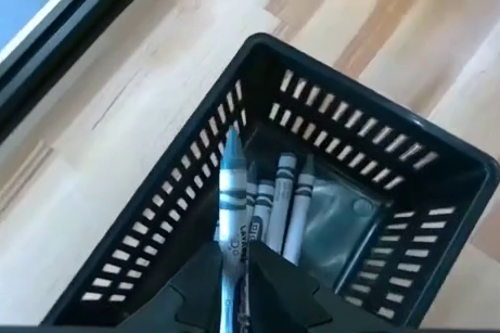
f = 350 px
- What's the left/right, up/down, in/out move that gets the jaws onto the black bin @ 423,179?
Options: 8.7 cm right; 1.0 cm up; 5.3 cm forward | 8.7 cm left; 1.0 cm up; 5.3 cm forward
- 8.7 cm right; 1.0 cm up; 5.3 cm forward
